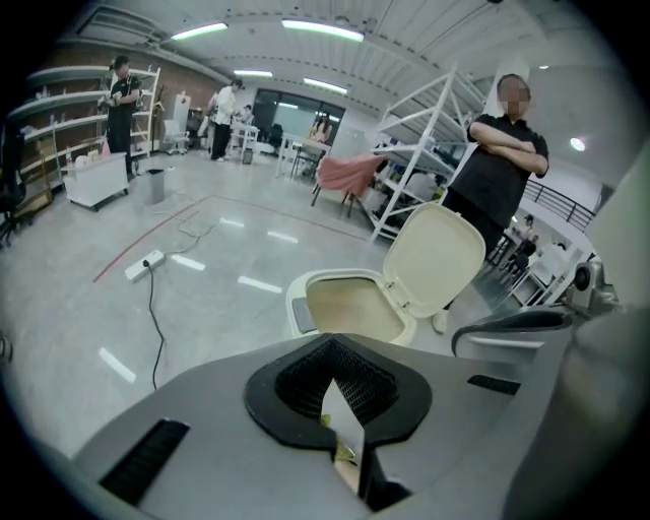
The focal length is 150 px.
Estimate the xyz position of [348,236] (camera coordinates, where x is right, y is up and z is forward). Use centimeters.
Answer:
(19.1, 23.0, 145.8)

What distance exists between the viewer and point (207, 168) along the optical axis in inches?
72.49

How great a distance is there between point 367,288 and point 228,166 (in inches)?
122.95

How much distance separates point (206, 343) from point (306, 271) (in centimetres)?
59.6

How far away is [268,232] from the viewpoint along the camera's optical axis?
3.465 ft

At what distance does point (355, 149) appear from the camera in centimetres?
447.1

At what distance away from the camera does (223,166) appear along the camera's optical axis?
2.124m

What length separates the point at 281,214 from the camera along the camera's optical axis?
1.334 metres

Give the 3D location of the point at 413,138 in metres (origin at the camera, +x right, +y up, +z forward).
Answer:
(1.295, 1.860, 1.809)

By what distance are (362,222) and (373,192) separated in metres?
0.481

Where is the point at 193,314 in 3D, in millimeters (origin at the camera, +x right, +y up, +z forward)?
(-527, -212, 465)

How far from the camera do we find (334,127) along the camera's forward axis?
164.79 inches

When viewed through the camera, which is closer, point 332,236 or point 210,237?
point 210,237

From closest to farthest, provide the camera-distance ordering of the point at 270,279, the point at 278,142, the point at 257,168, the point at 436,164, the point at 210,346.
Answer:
the point at 210,346, the point at 270,279, the point at 436,164, the point at 257,168, the point at 278,142

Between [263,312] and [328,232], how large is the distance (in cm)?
95.0

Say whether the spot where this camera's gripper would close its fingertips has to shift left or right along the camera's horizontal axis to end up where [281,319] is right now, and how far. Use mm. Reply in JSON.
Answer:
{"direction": "left", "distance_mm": 205}

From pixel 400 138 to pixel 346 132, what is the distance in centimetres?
298.3

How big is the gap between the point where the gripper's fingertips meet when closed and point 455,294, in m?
0.259

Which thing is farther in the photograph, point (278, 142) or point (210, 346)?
point (278, 142)

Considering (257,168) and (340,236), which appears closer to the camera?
(340,236)

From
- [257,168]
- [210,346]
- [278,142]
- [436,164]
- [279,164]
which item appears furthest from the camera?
[278,142]

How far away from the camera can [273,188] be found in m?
1.840

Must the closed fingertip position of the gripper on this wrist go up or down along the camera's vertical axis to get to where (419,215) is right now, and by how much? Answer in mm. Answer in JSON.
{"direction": "up", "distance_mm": 152}

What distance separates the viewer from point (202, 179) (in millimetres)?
1438

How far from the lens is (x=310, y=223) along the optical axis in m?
1.377

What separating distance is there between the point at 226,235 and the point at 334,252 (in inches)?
29.74

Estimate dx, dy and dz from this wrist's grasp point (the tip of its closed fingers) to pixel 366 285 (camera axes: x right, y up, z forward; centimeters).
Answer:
(9.4, -1.8, 30.3)
